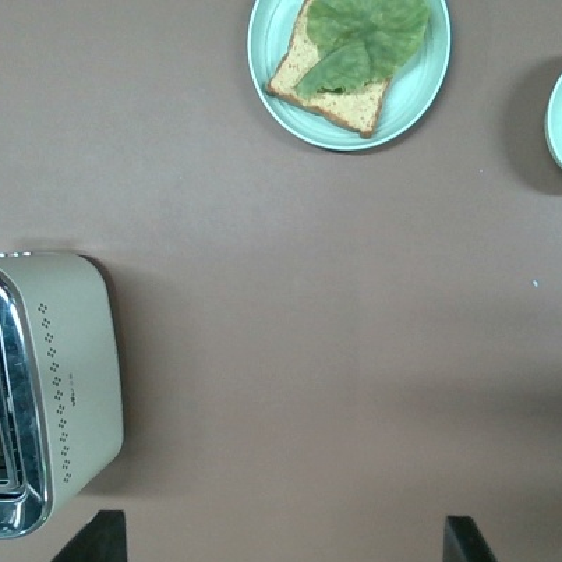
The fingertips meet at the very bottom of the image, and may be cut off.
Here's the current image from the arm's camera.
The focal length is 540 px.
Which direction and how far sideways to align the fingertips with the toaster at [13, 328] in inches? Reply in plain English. 9.4 inches left.
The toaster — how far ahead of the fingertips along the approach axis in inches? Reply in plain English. Something like 10.9 inches.
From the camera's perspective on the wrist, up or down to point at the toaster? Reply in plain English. Up in the wrist-cam view.
